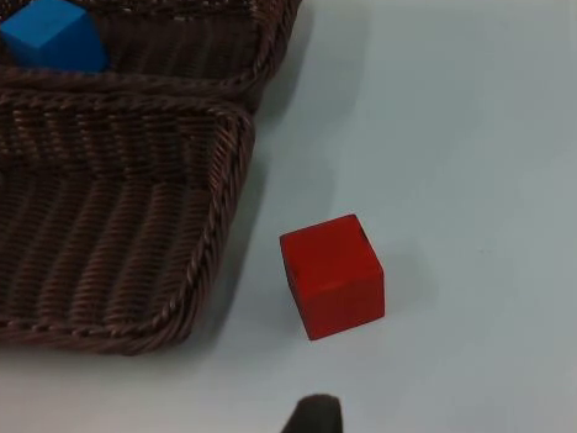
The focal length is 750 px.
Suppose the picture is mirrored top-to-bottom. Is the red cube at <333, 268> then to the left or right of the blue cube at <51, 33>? Right
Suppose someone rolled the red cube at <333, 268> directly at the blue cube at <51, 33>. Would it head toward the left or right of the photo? Left
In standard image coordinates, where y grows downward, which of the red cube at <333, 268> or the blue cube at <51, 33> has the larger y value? The red cube
